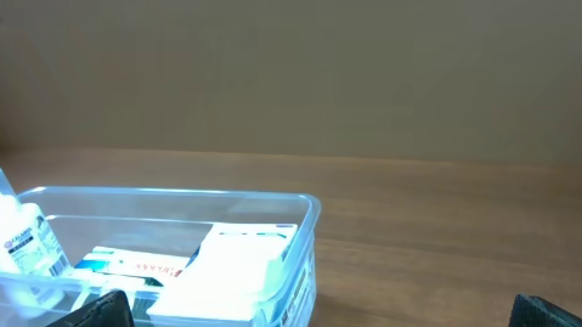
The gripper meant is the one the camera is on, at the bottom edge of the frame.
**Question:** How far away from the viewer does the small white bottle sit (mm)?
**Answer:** 336 mm

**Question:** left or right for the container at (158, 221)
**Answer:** left

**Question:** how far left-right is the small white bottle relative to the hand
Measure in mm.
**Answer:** left 274 mm

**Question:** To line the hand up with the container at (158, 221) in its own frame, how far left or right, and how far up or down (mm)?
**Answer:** left 177 mm, down 144 mm

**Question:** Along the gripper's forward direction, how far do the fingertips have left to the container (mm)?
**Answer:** 266 mm

